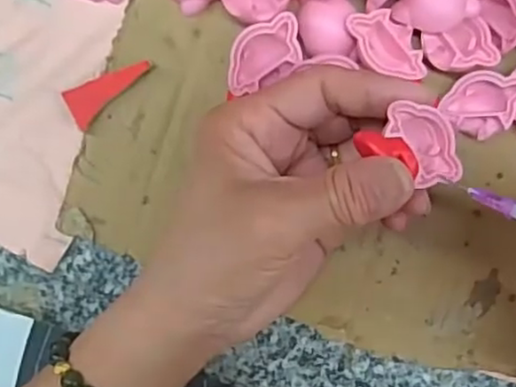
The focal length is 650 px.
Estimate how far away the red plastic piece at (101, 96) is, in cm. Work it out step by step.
Opposite edges: (77, 128), (149, 61)
Physical size ≈ 4.1 cm
Apparent size = sqrt((149 - 77)^2 + (128 - 61)^2) = 98 px
Depth = focal length * physical size / apparent size = 650 * 4.1 / 98 = 27.2 cm
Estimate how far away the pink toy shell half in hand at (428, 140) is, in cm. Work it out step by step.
Opposite edges: (401, 101), (449, 184)
Physical size ≈ 3.5 cm
Apparent size = sqrt((449 - 401)^2 + (184 - 101)^2) = 96 px
Depth = focal length * physical size / apparent size = 650 * 3.5 / 96 = 23.7 cm
